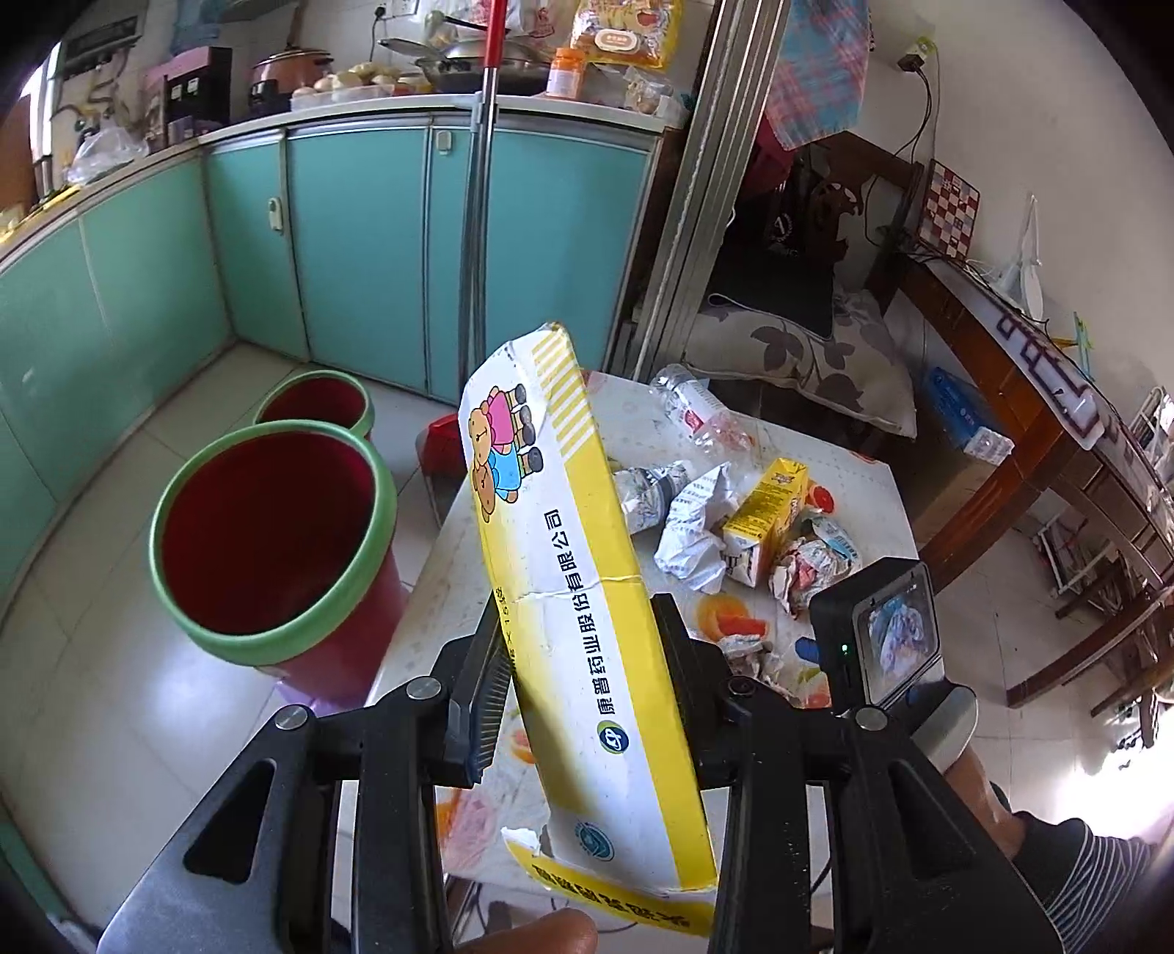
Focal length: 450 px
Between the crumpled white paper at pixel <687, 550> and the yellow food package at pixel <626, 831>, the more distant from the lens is the crumpled white paper.
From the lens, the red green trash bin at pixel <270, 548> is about 44 cm away.
